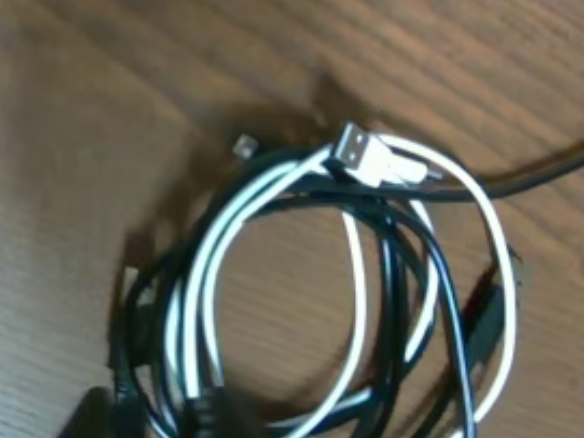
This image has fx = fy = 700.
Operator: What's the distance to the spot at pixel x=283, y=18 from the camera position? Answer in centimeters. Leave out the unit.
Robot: 24.2
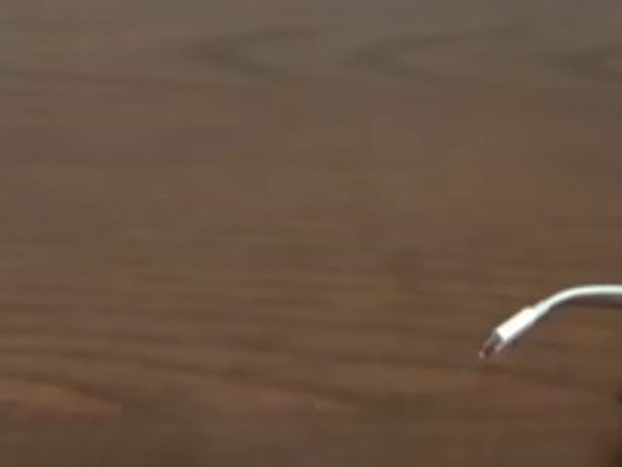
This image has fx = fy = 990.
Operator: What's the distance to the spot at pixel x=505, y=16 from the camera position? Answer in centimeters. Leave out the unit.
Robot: 55.2
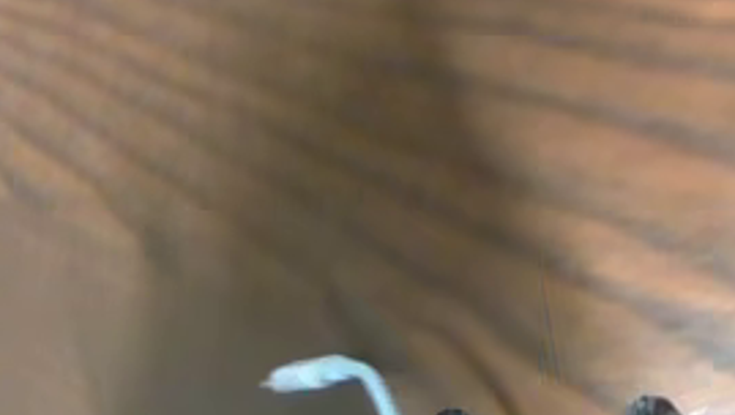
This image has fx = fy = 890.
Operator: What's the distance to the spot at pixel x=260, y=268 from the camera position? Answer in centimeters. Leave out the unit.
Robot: 22.6
